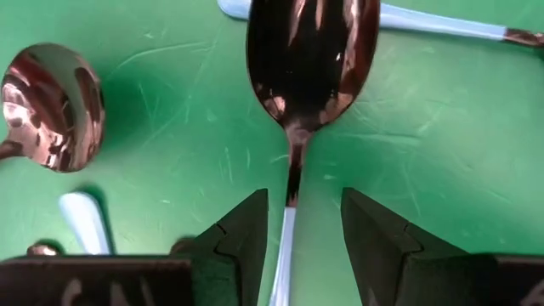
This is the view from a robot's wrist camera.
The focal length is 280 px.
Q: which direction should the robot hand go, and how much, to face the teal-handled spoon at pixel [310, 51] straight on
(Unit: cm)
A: 0.1 cm to the right, 5.5 cm up
